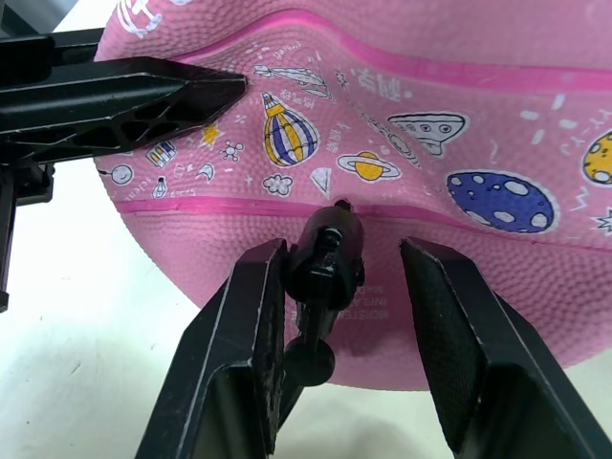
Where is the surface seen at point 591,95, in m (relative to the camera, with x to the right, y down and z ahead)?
(0.052, -0.024, 0.068)

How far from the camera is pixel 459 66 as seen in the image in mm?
72

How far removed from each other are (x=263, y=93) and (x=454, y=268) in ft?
0.26

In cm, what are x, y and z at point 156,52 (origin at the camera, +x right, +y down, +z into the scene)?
(-4.2, -4.9, 10.3)

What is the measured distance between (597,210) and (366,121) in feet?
0.20

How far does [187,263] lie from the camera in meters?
0.14

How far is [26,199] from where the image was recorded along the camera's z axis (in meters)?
0.13

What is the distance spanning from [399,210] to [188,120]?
0.07 metres

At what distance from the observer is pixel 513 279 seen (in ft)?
0.33

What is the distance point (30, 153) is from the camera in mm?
108

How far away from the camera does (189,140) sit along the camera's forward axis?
12.5cm

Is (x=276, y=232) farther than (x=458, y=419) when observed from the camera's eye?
Yes

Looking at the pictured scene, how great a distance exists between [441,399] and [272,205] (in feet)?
0.26

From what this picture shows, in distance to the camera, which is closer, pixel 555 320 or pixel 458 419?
pixel 458 419

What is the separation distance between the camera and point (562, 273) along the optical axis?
93mm

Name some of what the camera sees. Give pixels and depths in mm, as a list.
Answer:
- black fitting [326,263]: 87 mm

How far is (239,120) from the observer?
12.2cm
